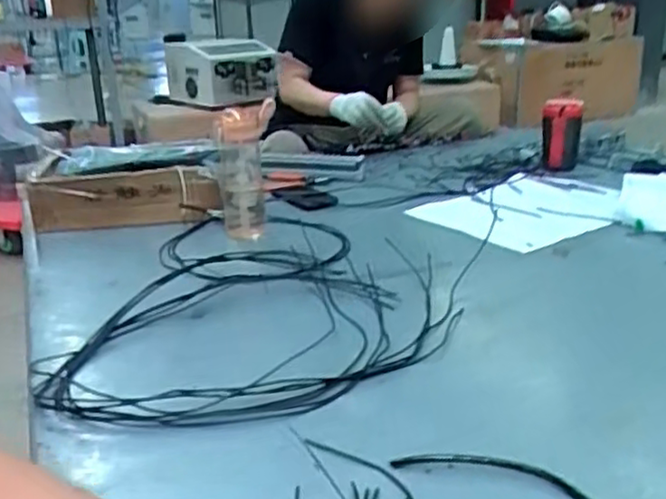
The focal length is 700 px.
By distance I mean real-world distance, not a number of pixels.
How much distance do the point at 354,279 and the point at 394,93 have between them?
5.024 ft

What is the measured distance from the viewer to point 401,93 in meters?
2.46

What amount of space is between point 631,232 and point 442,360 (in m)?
0.60

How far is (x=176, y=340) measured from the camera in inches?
34.54

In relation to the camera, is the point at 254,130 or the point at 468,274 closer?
the point at 468,274

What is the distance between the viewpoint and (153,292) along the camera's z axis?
0.93 meters

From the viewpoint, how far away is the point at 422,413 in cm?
69.5

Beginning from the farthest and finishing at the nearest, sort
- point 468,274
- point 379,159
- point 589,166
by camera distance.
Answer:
point 379,159, point 589,166, point 468,274

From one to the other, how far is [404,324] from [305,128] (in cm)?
145.6

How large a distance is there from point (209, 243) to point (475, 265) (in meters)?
0.50

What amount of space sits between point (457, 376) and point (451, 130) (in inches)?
57.40

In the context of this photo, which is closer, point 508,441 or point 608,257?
point 508,441

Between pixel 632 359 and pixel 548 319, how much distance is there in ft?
0.39

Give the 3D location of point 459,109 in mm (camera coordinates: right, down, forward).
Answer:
(397, -440, 2197)

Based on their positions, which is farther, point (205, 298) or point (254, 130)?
point (254, 130)

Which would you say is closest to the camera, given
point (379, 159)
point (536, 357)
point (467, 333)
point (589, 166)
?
point (536, 357)

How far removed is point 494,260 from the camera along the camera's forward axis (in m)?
1.06

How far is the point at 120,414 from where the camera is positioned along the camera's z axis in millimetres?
685

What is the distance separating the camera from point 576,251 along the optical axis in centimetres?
112.4

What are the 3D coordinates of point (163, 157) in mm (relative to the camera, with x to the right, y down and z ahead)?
(-338, -183, 1393)

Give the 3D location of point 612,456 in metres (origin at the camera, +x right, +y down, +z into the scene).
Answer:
(0.248, 0.185, 0.622)

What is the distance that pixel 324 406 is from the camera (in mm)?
712

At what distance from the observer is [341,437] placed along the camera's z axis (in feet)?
2.13
